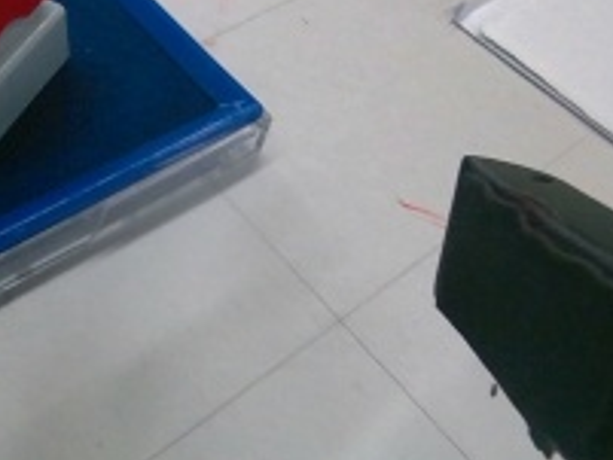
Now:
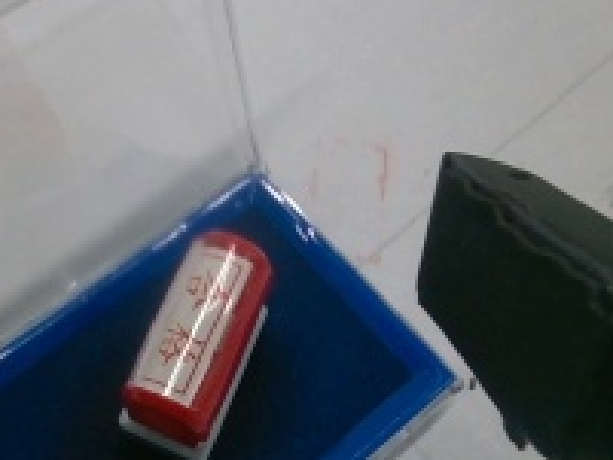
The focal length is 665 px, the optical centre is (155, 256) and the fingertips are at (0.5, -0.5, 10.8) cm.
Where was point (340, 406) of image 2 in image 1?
[137, 125]
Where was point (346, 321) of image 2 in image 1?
[158, 60]
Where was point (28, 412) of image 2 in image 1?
out of view
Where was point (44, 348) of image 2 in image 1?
out of view
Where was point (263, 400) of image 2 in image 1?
[58, 116]
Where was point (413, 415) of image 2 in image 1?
[212, 137]
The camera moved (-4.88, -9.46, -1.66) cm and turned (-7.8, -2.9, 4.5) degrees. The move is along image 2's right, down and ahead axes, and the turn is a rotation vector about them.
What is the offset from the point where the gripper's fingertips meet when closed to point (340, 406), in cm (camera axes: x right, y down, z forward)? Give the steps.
In image 1: (137, 125)
Lens distortion: small
With the camera's turn undone = (137, 125) rotated by (7.8, 2.9, -4.5) degrees = (156, 28)
Disparity in y = 28 − 406 = -378 px
Pixels from centre = 28 − 256 = -228 px
Depth = (focal length × move down − pixels from centre × move ahead) / disparity = (665 × (-9.46) − (-228) × (-1.66)) / (-378) = (-6290.9 − 378.48) / (-378) = -6669.38 / (-378) = 17.6 cm
Right of the camera = (x − centre x) × depth / focal length = (340 − 155) × 17.6 / 665 = 4.9 cm
Down from the camera = (y − centre y) × depth / focal length = (406 − 256) × 17.6 / 665 = 4.0 cm
From the fingertips = (right, down, depth) − fingertips = (4.9, 4.0, 17.6) − (0.5, -0.5, 10.8) = (4.4, 4.5, 6.8) cm
If I closed now, would that point be between the fingertips? no
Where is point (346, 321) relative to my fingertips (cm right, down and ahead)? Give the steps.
In image 1: (158, 60)
Lens distortion: small
With the camera's turn undone = (158, 60) rotated by (7.8, 2.9, -4.5) degrees = (173, -44)
Disparity in y = -44 − 321 = -365 px
Pixels from centre = -44 − 256 = -300 px
Depth = (focal length × move down − pixels from centre × move ahead) / disparity = (665 × (-9.46) − (-300) × (-1.66)) / (-365) = (-6290.9 − 498) / (-365) = -6788.9 / (-365) = 18.6 cm
Right of the camera = (x − centre x) × depth / focal length = (346 − 155) × 18.6 / 665 = 5.3 cm
Down from the camera = (y − centre y) × depth / focal length = (321 − 256) × 18.6 / 665 = 1.8 cm
From the fingertips = (right, down, depth) − fingertips = (5.3, 1.8, 18.6) − (0.5, -0.5, 10.8) = (4.8, 2.3, 7.8) cm
If I closed now, would that point be between the fingertips? no
